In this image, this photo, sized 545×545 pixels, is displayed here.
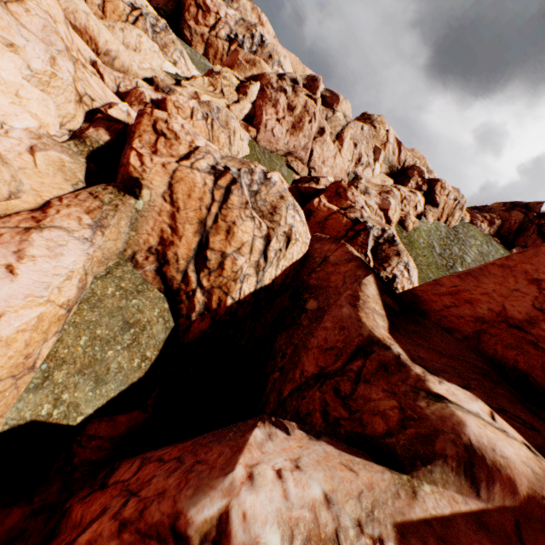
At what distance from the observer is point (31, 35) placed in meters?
11.9

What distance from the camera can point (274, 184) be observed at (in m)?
16.1

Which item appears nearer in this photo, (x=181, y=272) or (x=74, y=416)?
(x=74, y=416)

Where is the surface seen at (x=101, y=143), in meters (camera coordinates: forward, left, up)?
(13.96, 8.75, 6.61)

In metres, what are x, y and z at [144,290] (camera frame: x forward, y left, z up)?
(12.68, 5.96, -0.85)

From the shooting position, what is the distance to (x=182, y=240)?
1330 centimetres

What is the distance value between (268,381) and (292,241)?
8.06m

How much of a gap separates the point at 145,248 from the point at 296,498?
1147 centimetres

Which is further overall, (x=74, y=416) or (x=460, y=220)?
(x=460, y=220)

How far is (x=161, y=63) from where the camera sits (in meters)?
23.8

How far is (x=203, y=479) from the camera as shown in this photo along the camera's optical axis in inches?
211

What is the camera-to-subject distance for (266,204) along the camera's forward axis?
15516mm

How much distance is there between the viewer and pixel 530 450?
296 inches

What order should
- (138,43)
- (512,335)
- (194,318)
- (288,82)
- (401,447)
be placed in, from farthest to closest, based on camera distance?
(288,82) > (138,43) > (512,335) > (194,318) > (401,447)

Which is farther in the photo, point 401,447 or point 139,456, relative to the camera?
point 139,456

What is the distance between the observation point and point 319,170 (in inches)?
1152

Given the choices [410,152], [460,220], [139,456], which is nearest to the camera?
[139,456]

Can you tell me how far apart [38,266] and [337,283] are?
13481 mm

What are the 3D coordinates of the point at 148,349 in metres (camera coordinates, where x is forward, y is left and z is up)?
(11.76, 5.35, -3.33)

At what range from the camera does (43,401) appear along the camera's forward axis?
338 inches

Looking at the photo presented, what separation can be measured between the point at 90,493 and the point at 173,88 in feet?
81.3

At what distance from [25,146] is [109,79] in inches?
419

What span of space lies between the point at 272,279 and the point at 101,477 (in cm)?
1092
